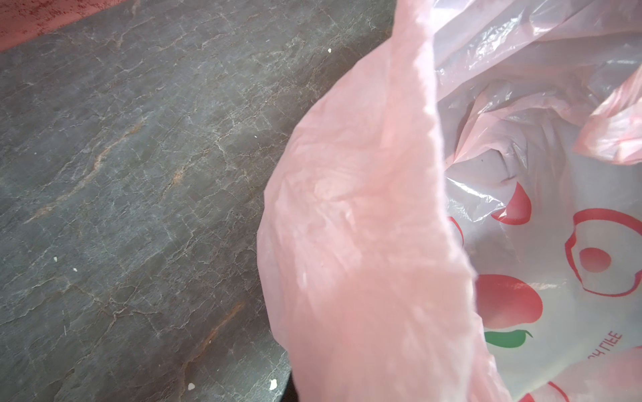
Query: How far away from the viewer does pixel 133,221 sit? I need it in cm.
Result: The camera is 27.0 centimeters from pixel 133,221.
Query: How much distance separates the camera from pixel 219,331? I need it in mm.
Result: The camera is 232 millimeters from pixel 219,331.
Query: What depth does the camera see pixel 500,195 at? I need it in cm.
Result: About 23.7 centimeters from the camera.
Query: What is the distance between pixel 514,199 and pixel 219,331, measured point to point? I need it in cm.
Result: roughly 32.9 centimeters
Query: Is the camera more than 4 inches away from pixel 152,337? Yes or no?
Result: Yes
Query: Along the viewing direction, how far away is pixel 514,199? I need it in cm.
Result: About 23.3 centimeters.
